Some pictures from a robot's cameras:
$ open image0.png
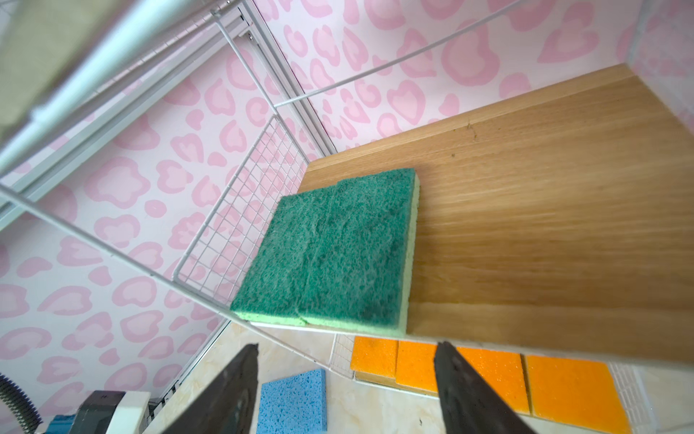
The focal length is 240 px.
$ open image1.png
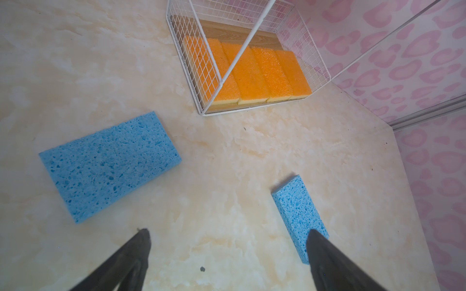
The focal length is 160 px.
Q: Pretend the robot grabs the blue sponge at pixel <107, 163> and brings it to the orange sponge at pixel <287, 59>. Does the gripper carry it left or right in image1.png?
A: right
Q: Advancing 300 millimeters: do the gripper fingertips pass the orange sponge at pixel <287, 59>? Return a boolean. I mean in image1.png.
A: False
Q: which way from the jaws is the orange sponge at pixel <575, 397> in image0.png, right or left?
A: right
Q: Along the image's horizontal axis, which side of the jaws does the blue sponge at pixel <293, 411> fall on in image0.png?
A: left
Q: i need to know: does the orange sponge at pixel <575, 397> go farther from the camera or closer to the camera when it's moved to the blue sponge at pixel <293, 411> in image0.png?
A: farther
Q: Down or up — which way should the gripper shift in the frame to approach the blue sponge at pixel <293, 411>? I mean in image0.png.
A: down
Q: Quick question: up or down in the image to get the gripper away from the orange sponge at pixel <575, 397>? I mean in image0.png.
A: up
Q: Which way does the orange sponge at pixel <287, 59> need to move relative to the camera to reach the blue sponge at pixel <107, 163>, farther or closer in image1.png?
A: closer
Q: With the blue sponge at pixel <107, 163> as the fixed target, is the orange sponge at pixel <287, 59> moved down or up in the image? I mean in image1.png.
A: down
